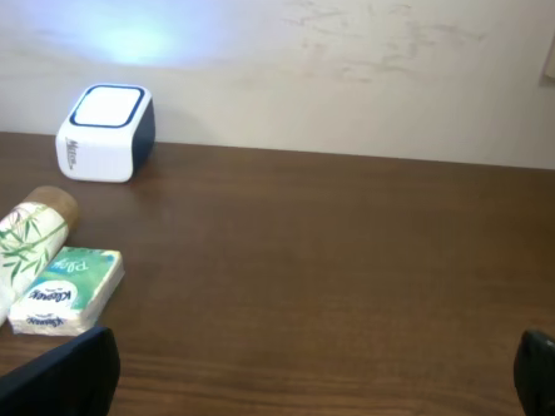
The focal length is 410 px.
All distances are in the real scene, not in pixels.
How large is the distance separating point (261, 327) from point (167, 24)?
0.43 metres

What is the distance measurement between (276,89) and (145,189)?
0.23 metres

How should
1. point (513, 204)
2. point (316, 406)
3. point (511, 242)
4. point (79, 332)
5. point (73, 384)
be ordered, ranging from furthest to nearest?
point (513, 204) > point (511, 242) > point (79, 332) > point (316, 406) > point (73, 384)

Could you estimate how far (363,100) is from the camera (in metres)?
0.58

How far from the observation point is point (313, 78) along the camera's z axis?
0.57 metres

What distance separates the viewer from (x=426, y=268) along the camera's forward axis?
38.8 centimetres

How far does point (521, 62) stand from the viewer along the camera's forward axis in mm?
528

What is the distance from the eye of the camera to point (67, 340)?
1.007 ft

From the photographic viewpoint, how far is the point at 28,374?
74 millimetres

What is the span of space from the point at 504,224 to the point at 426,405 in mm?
284

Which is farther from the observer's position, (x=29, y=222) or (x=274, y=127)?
(x=274, y=127)

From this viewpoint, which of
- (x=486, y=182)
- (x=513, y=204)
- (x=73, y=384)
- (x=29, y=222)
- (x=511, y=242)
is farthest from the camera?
(x=486, y=182)

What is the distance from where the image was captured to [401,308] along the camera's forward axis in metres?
0.34

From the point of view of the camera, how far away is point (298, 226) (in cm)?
44.8

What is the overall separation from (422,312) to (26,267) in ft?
1.04

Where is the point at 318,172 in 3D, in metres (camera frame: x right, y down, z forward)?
(0.059, -0.050, 0.569)

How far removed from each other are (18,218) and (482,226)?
0.47 meters

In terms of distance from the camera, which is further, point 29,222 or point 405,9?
point 405,9

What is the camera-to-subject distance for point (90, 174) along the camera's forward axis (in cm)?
51.6

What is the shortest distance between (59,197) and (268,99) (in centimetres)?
31.0

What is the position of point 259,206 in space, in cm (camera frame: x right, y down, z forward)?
(-1.9, -0.2, 48.1)

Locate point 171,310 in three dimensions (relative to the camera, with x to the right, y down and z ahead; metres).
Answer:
(-0.084, 0.082, 0.336)

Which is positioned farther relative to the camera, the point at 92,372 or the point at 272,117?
the point at 272,117
